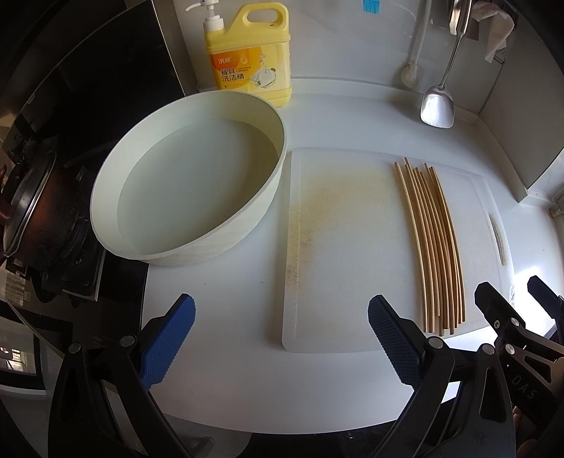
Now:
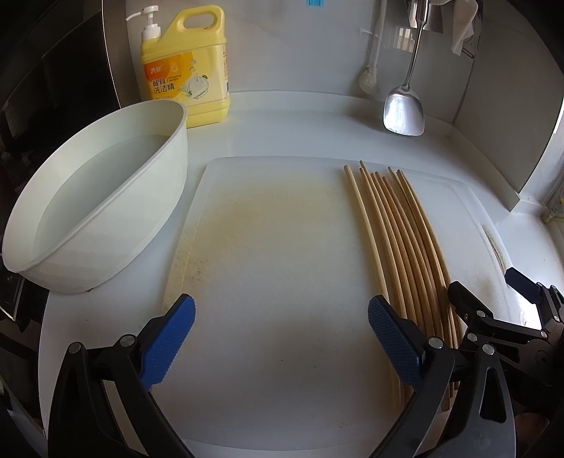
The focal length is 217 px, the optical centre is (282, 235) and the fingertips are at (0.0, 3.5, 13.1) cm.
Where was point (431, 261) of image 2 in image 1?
[450, 253]
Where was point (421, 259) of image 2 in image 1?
[445, 250]
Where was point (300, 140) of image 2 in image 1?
[357, 130]
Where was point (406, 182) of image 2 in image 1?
[437, 179]
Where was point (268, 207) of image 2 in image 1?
[346, 193]
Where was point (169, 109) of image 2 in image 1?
[252, 104]
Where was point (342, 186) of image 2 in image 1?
[393, 178]
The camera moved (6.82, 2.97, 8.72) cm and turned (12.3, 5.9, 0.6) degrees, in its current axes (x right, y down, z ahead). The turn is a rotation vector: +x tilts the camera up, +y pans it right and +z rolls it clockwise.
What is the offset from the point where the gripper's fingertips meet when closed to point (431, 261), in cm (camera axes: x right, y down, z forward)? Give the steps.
Same point in image 1: (450, 253)
Lens distortion: too large to triangulate
Depth ≈ 15.5 cm
Right of the camera ≈ 13.0 cm
Down from the camera ≈ 2.3 cm
Offset = (right, down, depth) − fingertips = (13.0, 2.3, 15.5) − (0.0, 3.5, 13.1) = (13.0, -1.2, 2.4) cm
Between the fingers? no
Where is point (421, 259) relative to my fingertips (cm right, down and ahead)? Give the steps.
Same point in image 1: (445, 250)
Lens distortion: too large to triangulate
Depth ≈ 15.5 cm
Right of the camera ≈ 11.8 cm
Down from the camera ≈ 2.0 cm
Offset = (right, down, depth) − fingertips = (11.8, 2.0, 15.5) − (0.0, 3.5, 13.1) = (11.8, -1.5, 2.4) cm
Between the fingers? no
